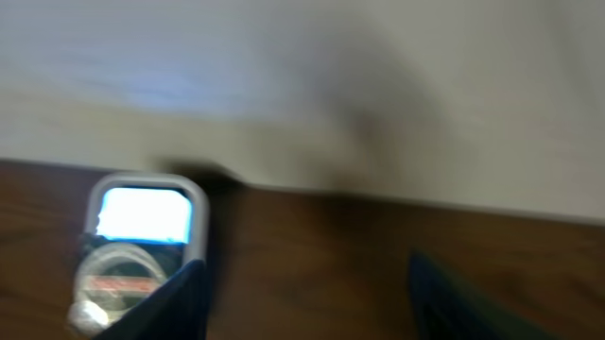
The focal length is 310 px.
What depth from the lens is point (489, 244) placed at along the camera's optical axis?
1.107 feet

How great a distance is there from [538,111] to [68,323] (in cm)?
42.3

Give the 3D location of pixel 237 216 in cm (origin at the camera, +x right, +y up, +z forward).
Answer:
(-6.7, -5.2, 33.2)

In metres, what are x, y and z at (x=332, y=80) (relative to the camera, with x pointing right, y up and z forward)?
(0.022, 0.059, 0.207)

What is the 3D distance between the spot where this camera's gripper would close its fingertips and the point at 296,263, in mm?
226

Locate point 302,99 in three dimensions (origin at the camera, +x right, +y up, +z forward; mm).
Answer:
(2, 51, 225)

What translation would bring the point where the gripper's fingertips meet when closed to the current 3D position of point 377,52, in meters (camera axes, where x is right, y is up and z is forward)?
(0.047, 0.105, 0.090)

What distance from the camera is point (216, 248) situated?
12.34 inches

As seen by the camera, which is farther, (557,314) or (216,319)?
(557,314)

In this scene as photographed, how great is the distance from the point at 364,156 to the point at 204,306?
0.218 metres

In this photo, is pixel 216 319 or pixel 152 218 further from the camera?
pixel 216 319

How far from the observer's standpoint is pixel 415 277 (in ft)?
0.290

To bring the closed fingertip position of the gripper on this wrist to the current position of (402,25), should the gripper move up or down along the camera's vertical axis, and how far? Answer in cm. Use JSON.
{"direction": "up", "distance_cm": 11.4}

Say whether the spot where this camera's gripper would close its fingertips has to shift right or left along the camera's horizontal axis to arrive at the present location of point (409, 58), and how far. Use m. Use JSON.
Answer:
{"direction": "right", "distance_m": 0.067}

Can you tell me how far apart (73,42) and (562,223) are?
1.653ft

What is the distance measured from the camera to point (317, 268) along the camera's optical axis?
312 mm

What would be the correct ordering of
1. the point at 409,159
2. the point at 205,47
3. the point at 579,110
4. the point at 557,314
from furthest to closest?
the point at 557,314, the point at 409,159, the point at 579,110, the point at 205,47

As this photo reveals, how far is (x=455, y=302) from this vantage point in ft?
0.217

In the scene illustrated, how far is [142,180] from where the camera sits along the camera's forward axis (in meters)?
0.247

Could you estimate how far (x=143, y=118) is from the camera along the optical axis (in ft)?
0.849

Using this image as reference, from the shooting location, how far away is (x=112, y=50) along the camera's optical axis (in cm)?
19.8

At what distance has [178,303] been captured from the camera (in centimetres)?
7.3

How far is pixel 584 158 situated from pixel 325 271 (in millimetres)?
251

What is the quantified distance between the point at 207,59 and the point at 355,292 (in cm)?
24.9

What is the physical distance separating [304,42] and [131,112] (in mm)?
160

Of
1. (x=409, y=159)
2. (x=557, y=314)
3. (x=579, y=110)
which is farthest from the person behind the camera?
(x=557, y=314)
